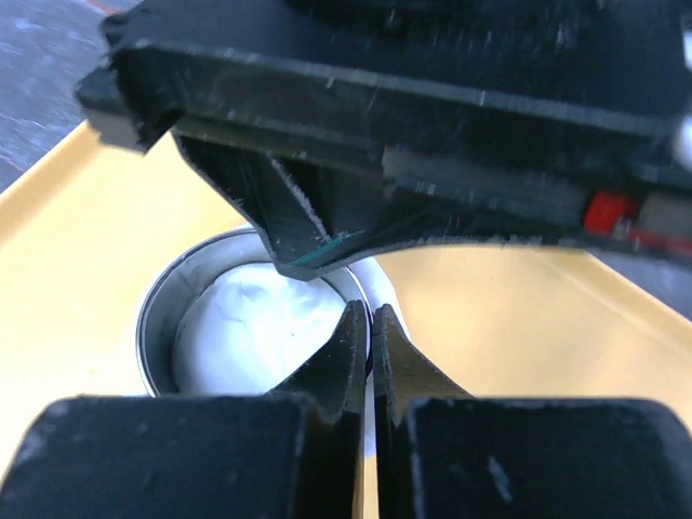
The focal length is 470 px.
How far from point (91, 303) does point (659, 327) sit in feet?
0.752

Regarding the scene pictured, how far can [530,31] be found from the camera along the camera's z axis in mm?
56

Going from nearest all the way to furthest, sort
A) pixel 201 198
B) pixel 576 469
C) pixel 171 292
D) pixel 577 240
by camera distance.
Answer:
1. pixel 576 469
2. pixel 577 240
3. pixel 171 292
4. pixel 201 198

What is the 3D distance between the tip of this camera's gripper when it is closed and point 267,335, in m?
0.040

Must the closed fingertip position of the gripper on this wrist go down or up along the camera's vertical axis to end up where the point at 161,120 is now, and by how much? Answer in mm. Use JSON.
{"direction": "up", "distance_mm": 40}

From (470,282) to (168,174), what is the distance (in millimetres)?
130

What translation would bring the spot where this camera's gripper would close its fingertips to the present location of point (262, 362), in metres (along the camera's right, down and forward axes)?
(-0.037, 0.019, 0.015)

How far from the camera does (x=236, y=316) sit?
167mm

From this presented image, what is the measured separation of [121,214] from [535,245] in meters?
0.159

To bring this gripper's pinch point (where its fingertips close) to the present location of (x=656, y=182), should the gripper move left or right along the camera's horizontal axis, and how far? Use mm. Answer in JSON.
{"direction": "right", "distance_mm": 29}

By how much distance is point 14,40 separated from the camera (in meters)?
0.204

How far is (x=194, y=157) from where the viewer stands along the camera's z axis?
11.1 cm

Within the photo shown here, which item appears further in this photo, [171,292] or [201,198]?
[201,198]

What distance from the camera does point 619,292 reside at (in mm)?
196

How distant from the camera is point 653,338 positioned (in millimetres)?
192

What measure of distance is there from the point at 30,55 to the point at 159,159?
0.240ft

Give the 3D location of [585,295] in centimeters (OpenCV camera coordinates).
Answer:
(10.3, 1.6, 19.5)

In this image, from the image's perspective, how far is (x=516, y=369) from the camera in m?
0.182

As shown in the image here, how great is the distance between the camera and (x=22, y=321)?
0.170 meters

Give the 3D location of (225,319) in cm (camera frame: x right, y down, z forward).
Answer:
(-4.2, 2.1, 16.7)

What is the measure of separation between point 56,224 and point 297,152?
0.140 meters

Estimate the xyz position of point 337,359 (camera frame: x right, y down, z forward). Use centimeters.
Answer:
(-0.2, 2.1, 9.7)

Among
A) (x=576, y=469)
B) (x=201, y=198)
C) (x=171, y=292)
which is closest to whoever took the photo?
(x=576, y=469)

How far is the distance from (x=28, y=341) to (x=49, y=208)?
5.0 cm

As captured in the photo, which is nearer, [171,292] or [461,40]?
[461,40]

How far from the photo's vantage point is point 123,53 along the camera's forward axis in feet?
0.219

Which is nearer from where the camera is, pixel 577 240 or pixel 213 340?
pixel 577 240
